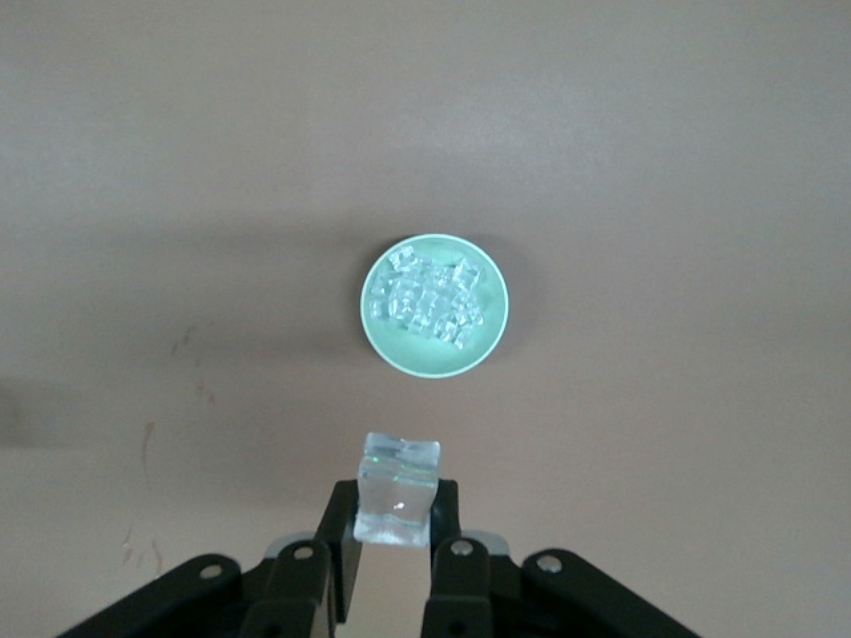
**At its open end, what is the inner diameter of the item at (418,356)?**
about 12.9 cm

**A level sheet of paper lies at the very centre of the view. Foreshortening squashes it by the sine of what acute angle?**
about 75 deg

